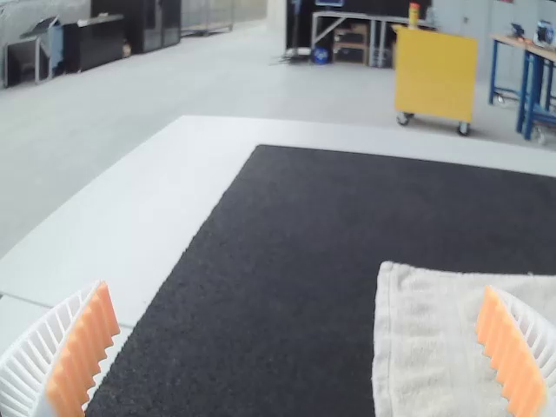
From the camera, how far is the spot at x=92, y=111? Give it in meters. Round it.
4.1
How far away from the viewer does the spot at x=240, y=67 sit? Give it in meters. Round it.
5.9
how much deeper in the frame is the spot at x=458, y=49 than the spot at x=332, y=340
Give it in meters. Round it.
3.0
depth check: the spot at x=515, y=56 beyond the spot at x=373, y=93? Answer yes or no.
yes
